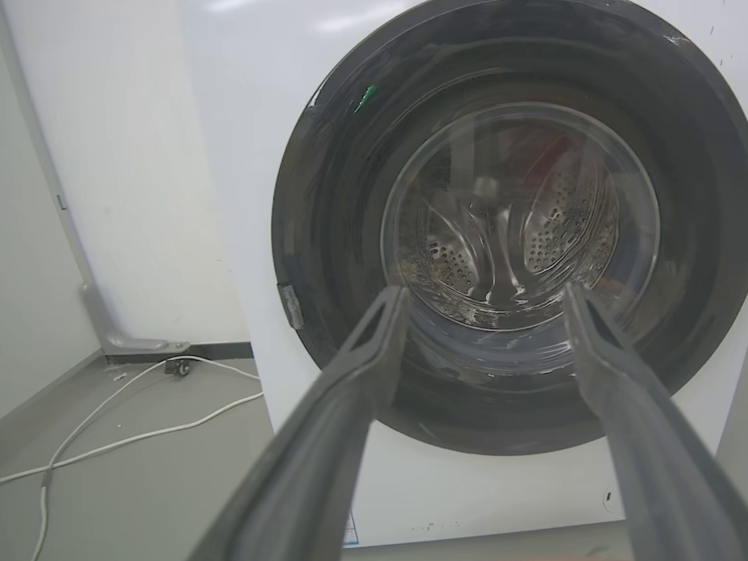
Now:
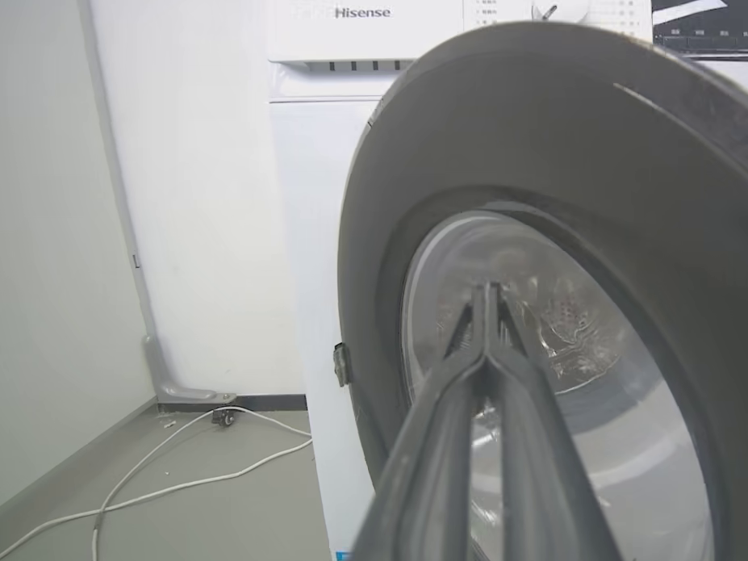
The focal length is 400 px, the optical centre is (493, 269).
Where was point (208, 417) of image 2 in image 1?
[161, 368]
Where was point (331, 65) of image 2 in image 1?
out of view
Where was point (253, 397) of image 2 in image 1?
[209, 345]
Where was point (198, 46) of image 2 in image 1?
out of view
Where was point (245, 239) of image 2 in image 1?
[182, 174]
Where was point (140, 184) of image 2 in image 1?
[56, 112]
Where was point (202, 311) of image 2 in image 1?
[142, 255]
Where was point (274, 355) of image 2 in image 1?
[227, 301]
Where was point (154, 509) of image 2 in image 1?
[107, 463]
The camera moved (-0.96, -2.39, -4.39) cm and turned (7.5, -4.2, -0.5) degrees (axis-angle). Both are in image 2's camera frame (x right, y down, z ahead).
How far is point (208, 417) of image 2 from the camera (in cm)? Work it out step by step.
In image 1: (161, 368)
Lens distortion: too large to triangulate
Depth ≈ 111.0 cm
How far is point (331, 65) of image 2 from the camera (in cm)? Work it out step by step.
In image 1: out of view, so can't triangulate
Depth ≈ 40.4 cm
